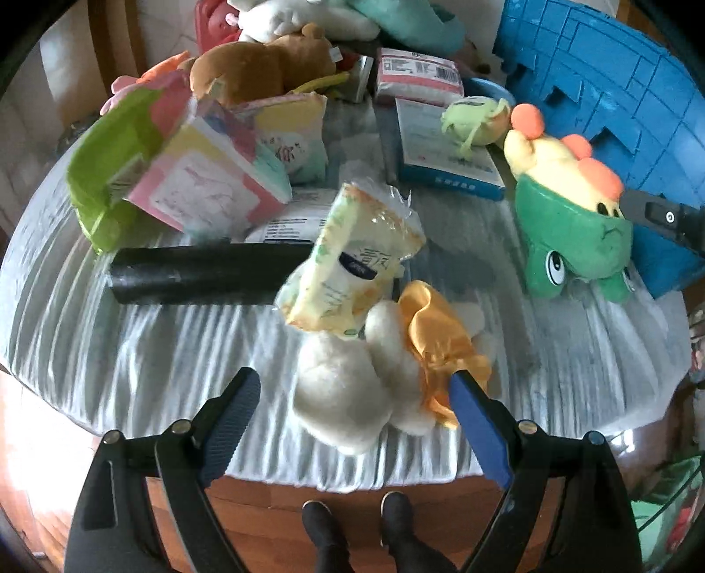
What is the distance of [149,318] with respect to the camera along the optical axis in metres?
0.144

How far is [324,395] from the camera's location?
0.330 ft

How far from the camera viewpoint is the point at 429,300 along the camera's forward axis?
12.2cm

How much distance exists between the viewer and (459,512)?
0.623 meters

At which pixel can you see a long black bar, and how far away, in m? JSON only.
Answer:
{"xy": [198, 273], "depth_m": 0.137}

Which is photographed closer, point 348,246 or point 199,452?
point 199,452

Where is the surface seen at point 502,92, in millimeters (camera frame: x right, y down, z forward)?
(210, -287, 251)

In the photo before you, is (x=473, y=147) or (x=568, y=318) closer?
(x=568, y=318)

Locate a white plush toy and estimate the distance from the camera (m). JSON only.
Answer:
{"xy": [348, 388], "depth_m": 0.101}

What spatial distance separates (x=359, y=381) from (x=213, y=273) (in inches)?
3.87

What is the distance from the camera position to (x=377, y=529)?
60.7cm

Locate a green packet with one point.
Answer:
(110, 163)

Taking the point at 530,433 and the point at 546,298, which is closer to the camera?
the point at 530,433

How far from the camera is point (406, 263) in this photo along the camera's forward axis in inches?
6.94

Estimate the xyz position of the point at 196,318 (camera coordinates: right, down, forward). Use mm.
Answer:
(-97, 13, 149)

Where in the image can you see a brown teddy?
(260, 66)

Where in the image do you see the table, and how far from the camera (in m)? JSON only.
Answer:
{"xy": [132, 353], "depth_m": 0.132}

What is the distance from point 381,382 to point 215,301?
103 millimetres

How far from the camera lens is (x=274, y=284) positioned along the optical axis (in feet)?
0.457

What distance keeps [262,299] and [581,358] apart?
0.238 meters

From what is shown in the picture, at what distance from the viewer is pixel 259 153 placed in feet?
0.443

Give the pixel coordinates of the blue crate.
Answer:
[617,75]

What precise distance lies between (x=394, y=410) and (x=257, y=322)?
91mm
